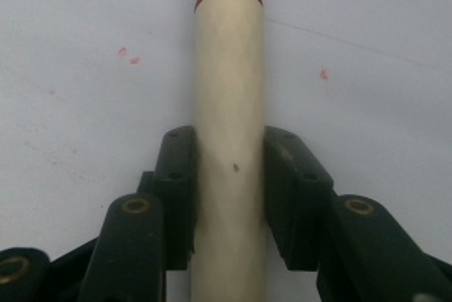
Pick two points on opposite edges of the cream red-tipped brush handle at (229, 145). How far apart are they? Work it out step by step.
Real size: about 1.7 cm
Edges: (197, 145), (261, 145)
Apparent size = 261 - 197 = 64 px
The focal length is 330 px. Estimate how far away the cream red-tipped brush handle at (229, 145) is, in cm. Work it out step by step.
Depth = focal length * real size / apparent size = 330 * 1.7 / 64 = 8.8 cm
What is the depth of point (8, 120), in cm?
11.7
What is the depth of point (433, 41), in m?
0.133
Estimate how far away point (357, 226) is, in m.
0.065
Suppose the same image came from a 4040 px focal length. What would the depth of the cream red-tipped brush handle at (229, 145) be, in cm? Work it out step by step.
Depth = focal length * real size / apparent size = 4040 * 1.7 / 64 = 107.3 cm
